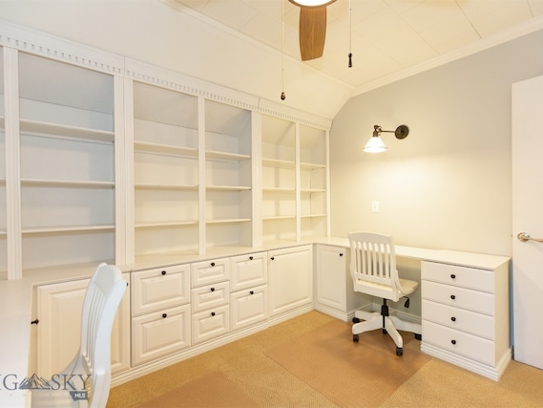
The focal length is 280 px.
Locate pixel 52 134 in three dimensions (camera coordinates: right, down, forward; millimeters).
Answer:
(-1686, -536, 2197)

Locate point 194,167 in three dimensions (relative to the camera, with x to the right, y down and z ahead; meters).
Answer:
(-0.80, -0.38, 2.91)

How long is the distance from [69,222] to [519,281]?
143 inches

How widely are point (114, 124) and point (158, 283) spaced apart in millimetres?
1255

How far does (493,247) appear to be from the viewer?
2346mm

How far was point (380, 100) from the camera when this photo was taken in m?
3.15

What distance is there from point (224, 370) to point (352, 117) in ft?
9.90

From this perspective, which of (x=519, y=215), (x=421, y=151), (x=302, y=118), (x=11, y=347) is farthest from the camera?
(x=302, y=118)

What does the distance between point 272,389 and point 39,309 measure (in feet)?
5.16

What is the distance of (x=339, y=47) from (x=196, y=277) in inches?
94.7

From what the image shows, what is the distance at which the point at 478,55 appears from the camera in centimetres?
243

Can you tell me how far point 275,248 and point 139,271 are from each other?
1297 mm

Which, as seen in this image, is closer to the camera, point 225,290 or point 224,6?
point 224,6

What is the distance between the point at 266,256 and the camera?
286 centimetres

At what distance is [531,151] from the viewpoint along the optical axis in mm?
2089

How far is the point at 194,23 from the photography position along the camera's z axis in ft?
7.05

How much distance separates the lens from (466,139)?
8.26 feet

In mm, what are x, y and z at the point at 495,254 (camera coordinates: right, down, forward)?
(1938, 437, 2334)

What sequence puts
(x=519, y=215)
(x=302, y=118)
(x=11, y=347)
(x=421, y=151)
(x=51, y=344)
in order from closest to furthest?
(x=11, y=347) < (x=51, y=344) < (x=519, y=215) < (x=421, y=151) < (x=302, y=118)

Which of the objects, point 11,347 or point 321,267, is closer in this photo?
point 11,347

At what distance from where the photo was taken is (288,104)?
3.13 m

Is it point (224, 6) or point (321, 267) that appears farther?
point (321, 267)

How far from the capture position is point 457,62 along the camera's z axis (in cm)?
256
